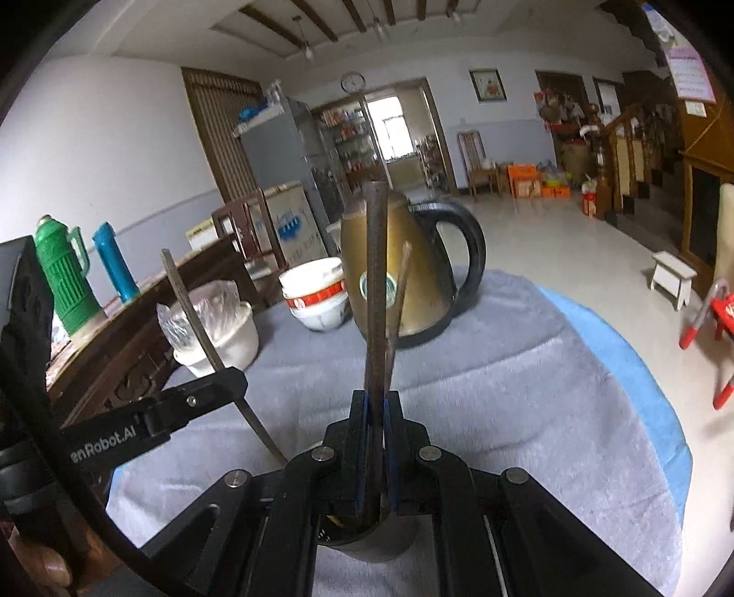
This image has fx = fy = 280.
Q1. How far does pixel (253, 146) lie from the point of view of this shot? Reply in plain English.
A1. Looks like 230 centimeters.

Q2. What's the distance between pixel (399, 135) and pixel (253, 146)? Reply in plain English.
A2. Roughly 258 centimeters.

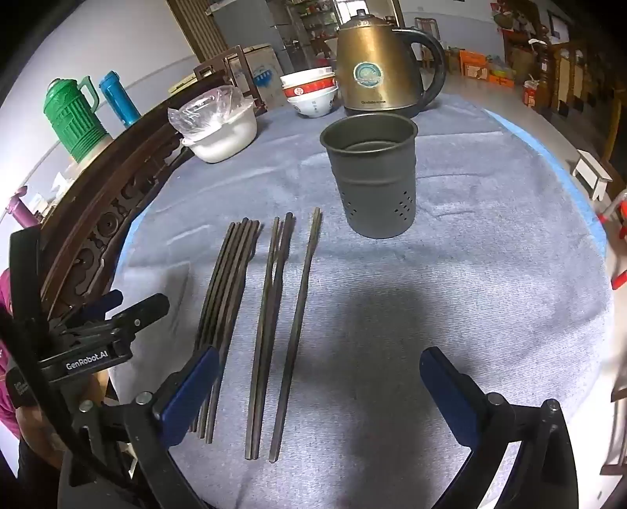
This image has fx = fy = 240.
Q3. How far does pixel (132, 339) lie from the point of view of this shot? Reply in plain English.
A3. Looks like 12 centimeters.

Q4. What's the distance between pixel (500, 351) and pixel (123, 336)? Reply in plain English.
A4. Roughly 26 centimeters.

